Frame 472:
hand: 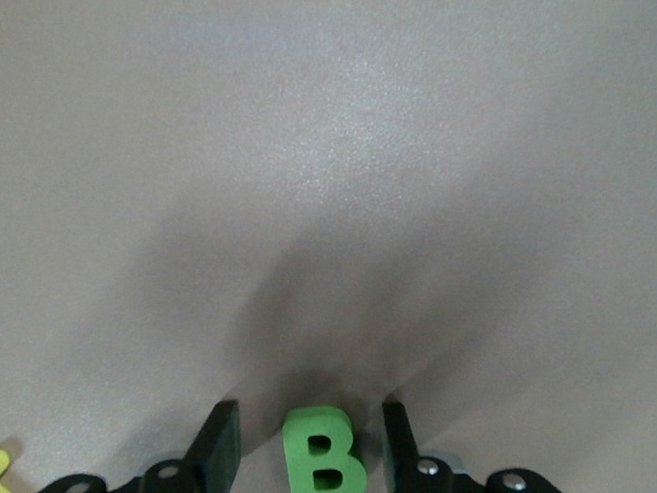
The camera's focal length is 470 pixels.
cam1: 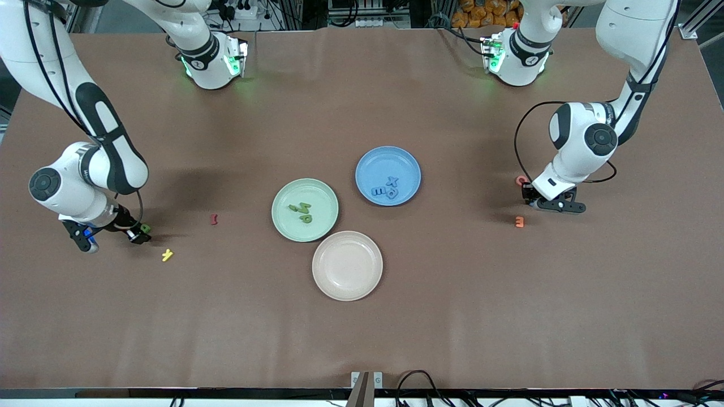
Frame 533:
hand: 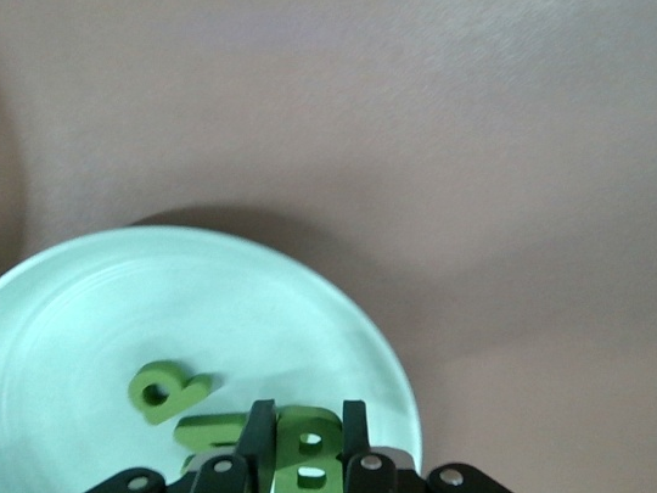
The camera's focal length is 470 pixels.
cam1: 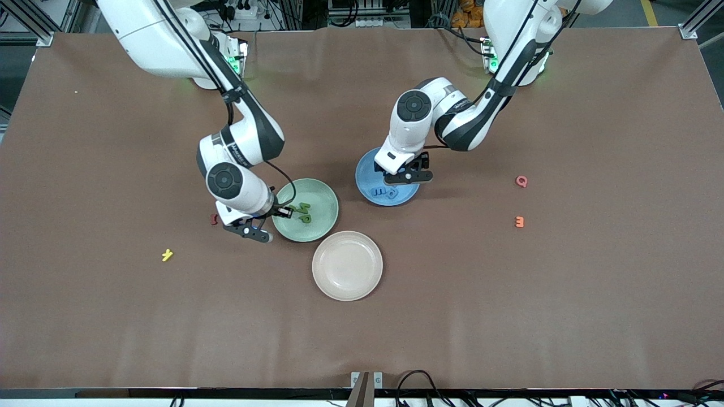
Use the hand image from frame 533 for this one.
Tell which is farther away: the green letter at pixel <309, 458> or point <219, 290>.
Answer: Point <219, 290>.
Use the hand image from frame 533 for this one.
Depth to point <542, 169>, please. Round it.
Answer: Approx. 19 centimetres.
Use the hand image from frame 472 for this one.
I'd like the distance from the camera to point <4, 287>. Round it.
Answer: Approx. 15 centimetres.
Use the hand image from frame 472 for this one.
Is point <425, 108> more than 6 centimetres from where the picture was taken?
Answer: Yes.
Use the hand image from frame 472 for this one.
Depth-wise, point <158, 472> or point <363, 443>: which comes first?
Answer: Point <158, 472>.
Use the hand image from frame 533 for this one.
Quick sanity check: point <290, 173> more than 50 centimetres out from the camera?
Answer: No.
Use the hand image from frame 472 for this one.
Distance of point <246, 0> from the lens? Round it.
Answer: Approx. 15 centimetres.
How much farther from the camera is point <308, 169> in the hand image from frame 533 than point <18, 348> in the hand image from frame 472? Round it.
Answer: 4 centimetres.
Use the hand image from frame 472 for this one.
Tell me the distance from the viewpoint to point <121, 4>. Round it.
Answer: Approx. 15 centimetres.
